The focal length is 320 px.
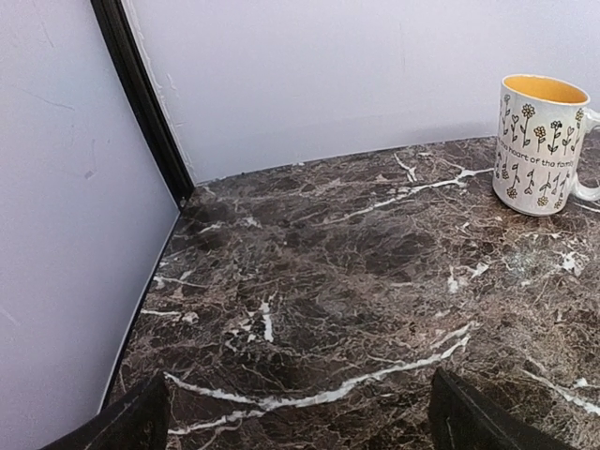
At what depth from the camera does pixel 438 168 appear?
13.81 inches

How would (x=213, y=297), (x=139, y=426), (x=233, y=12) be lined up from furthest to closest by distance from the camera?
(x=233, y=12) → (x=213, y=297) → (x=139, y=426)

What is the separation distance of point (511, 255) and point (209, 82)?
0.407 meters

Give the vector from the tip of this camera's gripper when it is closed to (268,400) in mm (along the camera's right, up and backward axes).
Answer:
(-18, -61, -99)

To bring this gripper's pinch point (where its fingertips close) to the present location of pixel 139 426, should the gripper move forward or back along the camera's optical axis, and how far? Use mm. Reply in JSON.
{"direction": "back", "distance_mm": 21}

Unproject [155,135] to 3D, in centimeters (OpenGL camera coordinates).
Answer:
(-19.6, 13.0, -42.1)

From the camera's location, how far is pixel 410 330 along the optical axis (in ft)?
0.682

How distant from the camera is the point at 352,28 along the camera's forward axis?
34.6 cm

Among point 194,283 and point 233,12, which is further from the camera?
point 233,12

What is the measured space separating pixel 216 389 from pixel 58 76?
34.1 centimetres

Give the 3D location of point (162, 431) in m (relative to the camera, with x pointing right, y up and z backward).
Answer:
(-0.042, -0.067, -0.084)

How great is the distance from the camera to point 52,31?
23.7 centimetres

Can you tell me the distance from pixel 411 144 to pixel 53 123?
455 millimetres

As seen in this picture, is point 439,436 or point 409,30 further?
point 409,30

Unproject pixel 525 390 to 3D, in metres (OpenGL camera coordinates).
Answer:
(0.146, -0.103, -0.147)

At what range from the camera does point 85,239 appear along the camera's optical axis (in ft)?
0.930

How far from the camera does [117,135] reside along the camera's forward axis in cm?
35.8

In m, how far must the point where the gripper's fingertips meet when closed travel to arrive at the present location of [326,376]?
0.116

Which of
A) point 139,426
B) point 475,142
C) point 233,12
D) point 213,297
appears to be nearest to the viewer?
point 139,426

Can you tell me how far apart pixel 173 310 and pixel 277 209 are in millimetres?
158

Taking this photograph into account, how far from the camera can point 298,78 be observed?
392 millimetres

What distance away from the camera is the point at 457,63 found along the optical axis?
358mm

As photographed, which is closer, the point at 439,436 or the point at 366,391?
the point at 439,436

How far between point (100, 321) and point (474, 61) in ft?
1.822

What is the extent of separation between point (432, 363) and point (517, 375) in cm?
6.0

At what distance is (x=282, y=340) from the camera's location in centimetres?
22.6

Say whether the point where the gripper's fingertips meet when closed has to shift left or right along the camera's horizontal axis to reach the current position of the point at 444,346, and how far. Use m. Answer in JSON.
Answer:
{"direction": "right", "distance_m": 0.100}
